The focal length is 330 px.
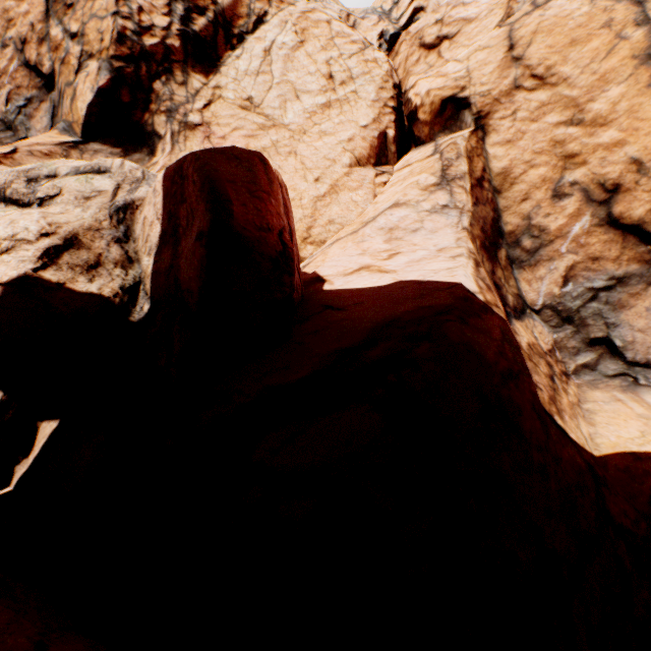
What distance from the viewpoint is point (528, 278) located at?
13.1m

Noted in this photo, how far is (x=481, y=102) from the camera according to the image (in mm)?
14336

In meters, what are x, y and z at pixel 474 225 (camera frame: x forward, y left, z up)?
(11.79, -5.40, 3.63)

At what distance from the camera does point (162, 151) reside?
1555 centimetres

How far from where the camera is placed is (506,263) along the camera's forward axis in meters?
13.0

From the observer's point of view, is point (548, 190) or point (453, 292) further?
point (548, 190)

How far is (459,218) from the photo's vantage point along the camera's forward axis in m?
11.3

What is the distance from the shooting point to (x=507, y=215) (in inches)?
534

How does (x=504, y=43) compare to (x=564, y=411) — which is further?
(x=504, y=43)

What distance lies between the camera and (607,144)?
12.3 m

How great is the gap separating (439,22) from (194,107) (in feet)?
47.3

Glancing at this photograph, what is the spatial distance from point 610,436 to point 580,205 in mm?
8683

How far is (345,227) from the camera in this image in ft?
42.5

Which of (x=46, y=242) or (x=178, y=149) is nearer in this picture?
(x=46, y=242)

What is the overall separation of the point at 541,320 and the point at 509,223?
4.23 m

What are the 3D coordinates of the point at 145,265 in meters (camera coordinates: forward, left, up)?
(7.03, 3.88, 1.29)

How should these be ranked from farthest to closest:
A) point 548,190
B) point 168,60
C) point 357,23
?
point 357,23 > point 168,60 > point 548,190

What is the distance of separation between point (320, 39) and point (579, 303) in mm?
19011

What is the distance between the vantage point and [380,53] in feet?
59.8

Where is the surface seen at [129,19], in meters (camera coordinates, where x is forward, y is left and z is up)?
(14.75, 8.87, 13.85)

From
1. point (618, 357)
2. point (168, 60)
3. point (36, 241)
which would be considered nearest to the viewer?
point (36, 241)

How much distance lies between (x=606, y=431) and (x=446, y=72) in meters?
16.6

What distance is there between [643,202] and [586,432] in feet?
28.8
